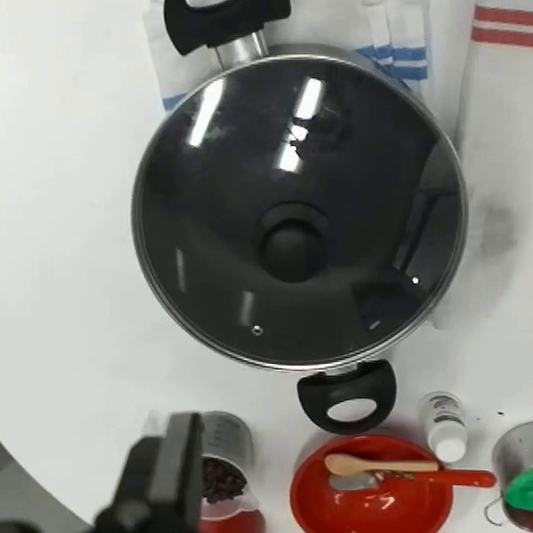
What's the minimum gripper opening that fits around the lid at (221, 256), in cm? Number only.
24.4
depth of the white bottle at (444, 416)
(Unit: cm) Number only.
71.7
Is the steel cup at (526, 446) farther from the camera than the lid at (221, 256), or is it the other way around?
steel cup
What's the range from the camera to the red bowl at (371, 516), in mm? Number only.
805
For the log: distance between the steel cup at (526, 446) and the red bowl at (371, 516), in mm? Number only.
182
